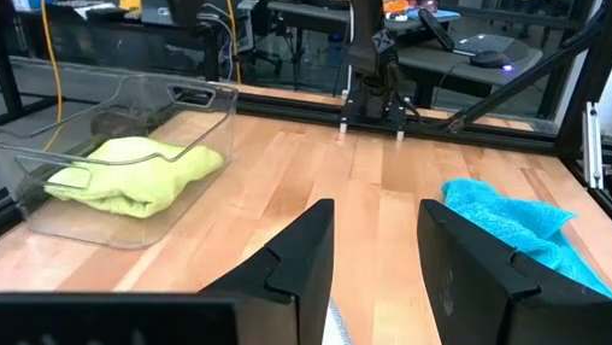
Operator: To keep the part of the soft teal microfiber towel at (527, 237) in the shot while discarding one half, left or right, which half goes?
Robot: left
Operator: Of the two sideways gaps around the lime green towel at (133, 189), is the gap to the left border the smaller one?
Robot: yes
